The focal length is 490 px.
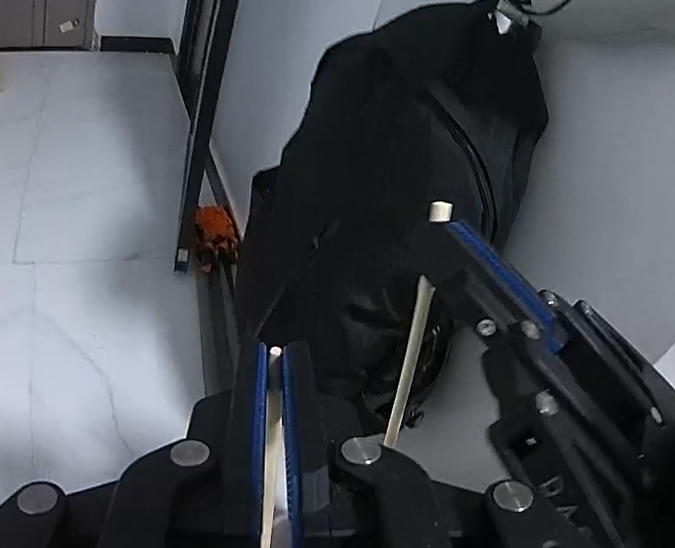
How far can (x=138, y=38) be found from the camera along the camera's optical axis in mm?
1921

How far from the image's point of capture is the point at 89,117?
1421 millimetres

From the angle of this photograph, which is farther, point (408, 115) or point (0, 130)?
point (0, 130)

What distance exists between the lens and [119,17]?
1.82 m

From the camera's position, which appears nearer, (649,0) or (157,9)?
(649,0)

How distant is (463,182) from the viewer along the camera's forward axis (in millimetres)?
326

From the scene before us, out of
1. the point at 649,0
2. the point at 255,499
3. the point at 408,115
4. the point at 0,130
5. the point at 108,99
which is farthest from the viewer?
the point at 108,99

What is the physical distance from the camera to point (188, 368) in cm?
89.0

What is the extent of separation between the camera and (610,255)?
0.34 meters

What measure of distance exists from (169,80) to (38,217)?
1025 mm

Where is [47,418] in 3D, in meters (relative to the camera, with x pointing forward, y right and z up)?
(0.706, -0.488, -0.261)

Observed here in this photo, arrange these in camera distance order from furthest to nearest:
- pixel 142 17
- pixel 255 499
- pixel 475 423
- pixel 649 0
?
pixel 142 17
pixel 475 423
pixel 649 0
pixel 255 499

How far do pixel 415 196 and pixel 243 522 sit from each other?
299 millimetres

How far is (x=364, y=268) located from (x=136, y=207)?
3.178 feet

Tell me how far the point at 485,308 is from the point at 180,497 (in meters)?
0.10

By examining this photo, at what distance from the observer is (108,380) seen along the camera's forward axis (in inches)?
31.73

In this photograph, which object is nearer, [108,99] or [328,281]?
[328,281]

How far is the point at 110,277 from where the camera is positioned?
0.98m

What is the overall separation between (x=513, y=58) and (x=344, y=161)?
6.56 inches

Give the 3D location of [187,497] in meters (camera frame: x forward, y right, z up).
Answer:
(0.070, -0.023, -0.037)

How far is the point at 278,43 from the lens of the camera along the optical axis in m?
0.91

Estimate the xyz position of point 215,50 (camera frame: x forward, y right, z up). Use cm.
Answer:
(72.3, -19.3, 36.8)

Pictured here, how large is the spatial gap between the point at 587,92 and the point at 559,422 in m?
0.32
